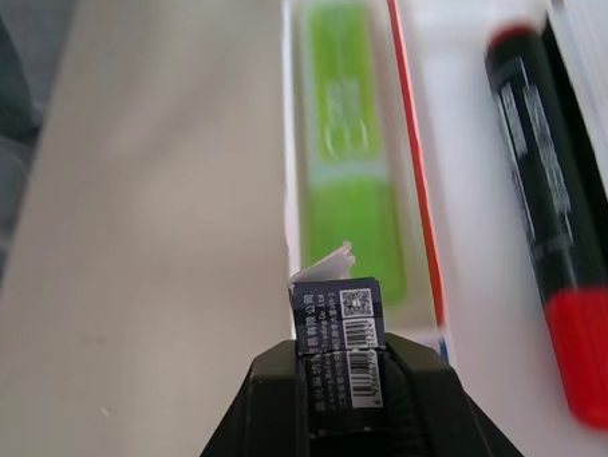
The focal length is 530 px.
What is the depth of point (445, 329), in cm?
15.2
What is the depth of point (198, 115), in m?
0.191
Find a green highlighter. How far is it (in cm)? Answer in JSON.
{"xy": [348, 192], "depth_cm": 16.3}
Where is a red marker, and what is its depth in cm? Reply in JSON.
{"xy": [584, 312], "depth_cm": 13.5}
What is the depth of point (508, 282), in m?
0.156
